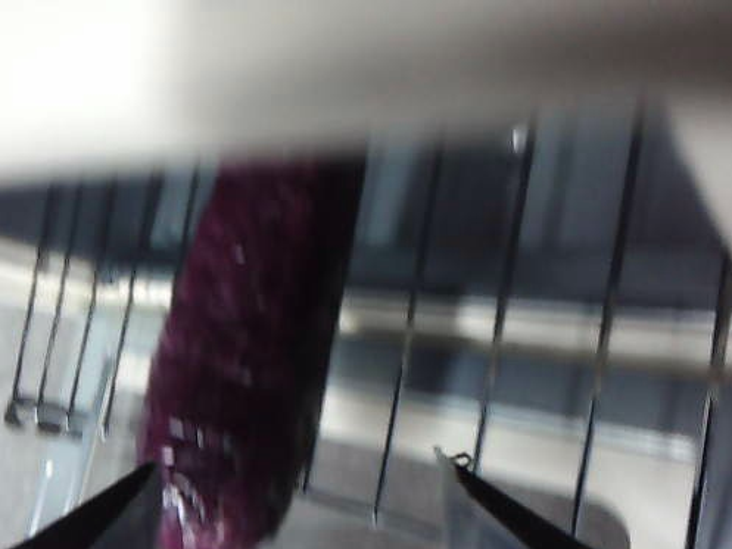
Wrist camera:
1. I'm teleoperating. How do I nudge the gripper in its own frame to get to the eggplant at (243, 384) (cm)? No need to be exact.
left 1 centimetre, up 1 centimetre and forward 3 centimetres
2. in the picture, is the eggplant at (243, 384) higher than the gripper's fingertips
yes
